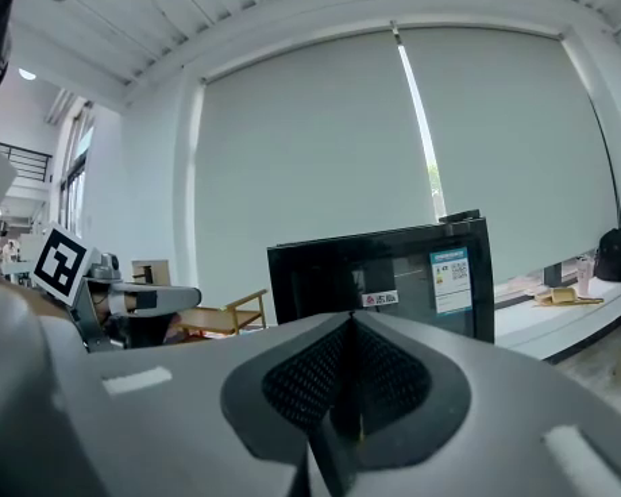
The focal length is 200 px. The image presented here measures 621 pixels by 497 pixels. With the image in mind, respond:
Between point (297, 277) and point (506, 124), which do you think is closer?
point (297, 277)

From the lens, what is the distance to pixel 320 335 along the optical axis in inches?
3.56

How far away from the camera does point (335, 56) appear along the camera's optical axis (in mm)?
1094

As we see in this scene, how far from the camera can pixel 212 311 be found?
48.48 inches

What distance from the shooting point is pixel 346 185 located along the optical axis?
1.156 metres

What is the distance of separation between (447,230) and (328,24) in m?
1.759

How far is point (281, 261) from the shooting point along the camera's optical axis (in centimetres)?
35.6

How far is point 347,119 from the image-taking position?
1113 millimetres

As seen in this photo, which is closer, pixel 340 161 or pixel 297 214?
pixel 340 161

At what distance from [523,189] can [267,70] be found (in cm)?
205.6

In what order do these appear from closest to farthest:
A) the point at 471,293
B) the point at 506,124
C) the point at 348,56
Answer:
1. the point at 471,293
2. the point at 506,124
3. the point at 348,56

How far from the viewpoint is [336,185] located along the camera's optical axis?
117.5 cm

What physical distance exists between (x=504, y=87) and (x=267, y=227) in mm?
1921

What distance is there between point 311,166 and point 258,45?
1182mm

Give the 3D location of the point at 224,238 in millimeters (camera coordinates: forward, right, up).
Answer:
(1478, -620, 62)

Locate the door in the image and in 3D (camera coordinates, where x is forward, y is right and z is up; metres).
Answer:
(390, 269), at (0.312, 0.127, -0.036)

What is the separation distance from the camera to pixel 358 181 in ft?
3.708

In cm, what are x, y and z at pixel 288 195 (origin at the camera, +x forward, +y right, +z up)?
(128.4, -14.8, 33.5)
